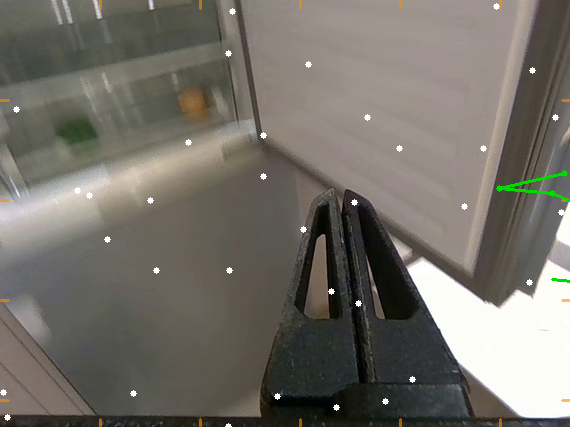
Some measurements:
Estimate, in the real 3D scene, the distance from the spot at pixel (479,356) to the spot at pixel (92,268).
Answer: 120 cm
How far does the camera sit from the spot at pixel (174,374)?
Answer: 98 cm
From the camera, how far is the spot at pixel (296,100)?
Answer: 64 cm
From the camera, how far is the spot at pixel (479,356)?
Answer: 125 cm
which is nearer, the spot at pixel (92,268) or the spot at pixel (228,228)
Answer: the spot at pixel (92,268)
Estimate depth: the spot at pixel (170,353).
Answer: 94 cm
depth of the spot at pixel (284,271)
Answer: 102 cm
